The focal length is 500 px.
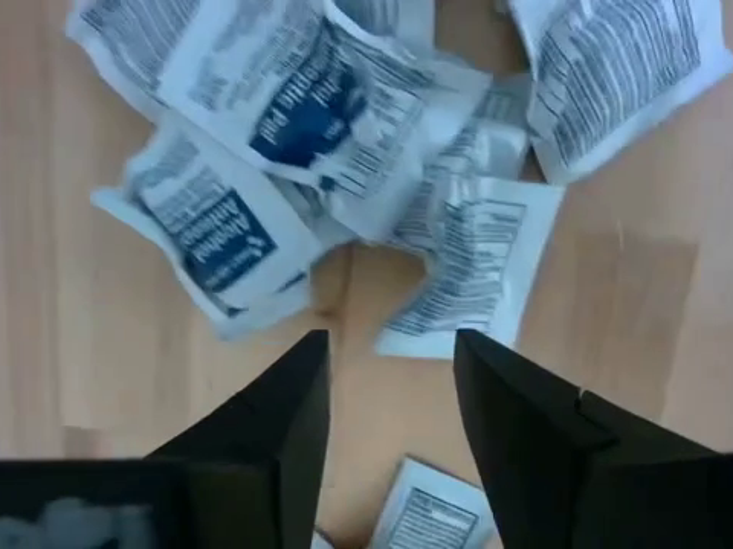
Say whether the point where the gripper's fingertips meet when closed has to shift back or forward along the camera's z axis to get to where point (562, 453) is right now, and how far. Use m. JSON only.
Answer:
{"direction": "back", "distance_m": 0.043}

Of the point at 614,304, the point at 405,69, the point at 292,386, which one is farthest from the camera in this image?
the point at 614,304

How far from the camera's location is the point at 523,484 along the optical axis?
7.7cm

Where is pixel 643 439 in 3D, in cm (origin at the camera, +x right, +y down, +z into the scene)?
(3.5, 2.1, 6.4)

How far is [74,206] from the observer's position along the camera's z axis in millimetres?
143

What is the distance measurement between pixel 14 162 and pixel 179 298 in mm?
63

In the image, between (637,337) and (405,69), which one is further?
(637,337)

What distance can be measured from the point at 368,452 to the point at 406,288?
5.1cm

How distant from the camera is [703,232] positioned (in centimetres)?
12.4

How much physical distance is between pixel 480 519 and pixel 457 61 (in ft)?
0.418

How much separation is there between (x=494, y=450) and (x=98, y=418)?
0.129 metres

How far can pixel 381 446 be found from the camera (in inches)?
5.74

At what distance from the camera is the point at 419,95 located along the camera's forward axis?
0.108 metres

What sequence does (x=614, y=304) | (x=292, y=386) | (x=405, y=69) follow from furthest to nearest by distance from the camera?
1. (x=614, y=304)
2. (x=405, y=69)
3. (x=292, y=386)

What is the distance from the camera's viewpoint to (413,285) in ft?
0.445

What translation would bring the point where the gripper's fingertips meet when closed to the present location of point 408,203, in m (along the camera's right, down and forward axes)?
(0.001, -0.035, 0.007)

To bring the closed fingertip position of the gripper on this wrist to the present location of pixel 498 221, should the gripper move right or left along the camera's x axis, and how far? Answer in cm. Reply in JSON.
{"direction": "right", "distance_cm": 2.3}

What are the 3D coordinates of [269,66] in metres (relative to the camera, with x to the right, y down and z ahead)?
(-0.021, -0.045, 0.107)

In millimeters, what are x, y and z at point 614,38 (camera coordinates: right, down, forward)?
(52, -50, 105)

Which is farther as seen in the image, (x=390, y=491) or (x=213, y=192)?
(x=390, y=491)

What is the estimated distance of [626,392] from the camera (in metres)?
0.134

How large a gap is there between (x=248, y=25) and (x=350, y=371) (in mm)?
92

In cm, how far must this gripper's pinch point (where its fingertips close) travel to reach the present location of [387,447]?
4.9

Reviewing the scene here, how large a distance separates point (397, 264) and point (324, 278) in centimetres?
2.1

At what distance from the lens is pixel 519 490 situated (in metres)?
0.078

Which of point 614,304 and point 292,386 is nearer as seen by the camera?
point 292,386

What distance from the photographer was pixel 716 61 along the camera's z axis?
11.3 centimetres
